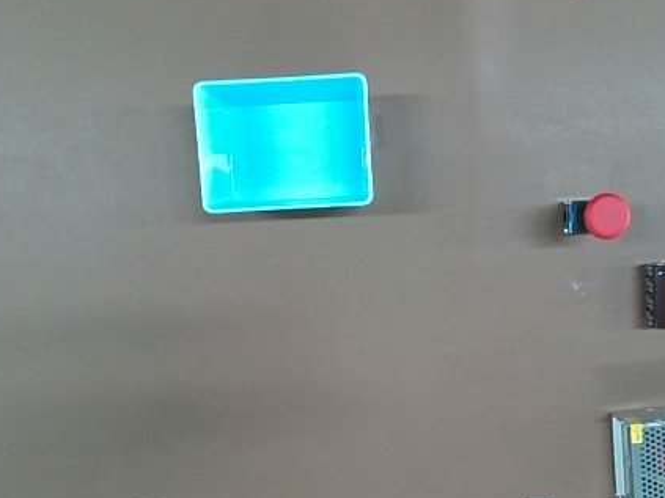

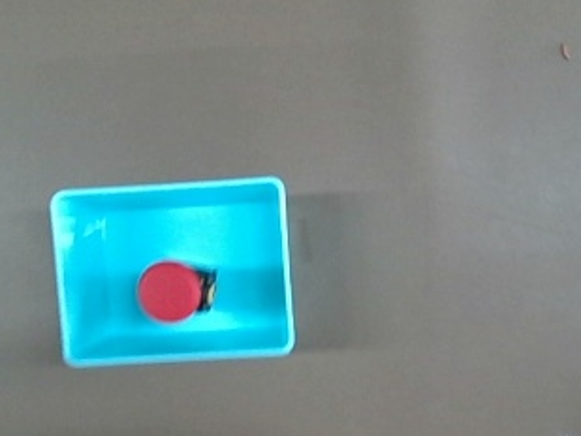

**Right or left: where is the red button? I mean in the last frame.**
left

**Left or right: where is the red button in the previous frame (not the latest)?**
right

